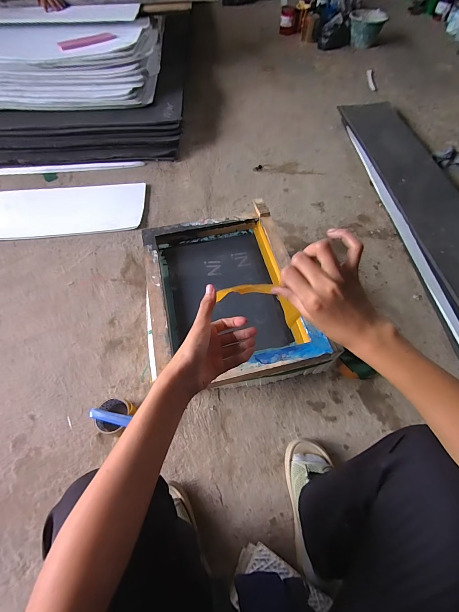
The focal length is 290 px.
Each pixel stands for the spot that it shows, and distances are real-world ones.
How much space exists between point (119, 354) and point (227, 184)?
811 mm

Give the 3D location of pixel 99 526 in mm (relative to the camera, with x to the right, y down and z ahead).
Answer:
(-106, 181, 237)

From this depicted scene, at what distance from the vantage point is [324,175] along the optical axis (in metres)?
1.216

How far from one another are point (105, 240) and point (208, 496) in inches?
33.44

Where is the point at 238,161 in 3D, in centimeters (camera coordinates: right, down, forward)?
(3.9, -64.7, 129.3)

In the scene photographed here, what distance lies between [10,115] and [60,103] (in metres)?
0.235

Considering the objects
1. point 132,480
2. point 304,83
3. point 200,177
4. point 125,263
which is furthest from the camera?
point 304,83

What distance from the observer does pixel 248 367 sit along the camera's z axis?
59.5 cm

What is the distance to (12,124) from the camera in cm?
129.5

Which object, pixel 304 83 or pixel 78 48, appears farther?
pixel 304 83

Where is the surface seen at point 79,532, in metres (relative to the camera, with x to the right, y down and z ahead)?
(-0.121, 0.183, 0.233)

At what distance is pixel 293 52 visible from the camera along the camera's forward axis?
189.7cm

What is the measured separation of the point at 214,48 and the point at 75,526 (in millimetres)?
2535

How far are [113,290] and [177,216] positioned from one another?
0.383m

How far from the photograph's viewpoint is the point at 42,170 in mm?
1235

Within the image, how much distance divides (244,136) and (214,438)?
4.435 ft

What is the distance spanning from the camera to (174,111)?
4.288 ft

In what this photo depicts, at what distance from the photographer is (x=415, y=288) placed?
896 millimetres

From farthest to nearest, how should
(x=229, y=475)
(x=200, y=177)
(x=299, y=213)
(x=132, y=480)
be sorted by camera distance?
(x=200, y=177) > (x=299, y=213) > (x=229, y=475) > (x=132, y=480)

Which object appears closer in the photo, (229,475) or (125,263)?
(229,475)

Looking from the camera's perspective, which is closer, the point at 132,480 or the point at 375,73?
the point at 132,480

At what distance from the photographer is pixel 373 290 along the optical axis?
2.941 ft

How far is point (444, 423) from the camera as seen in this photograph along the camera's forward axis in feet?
0.930
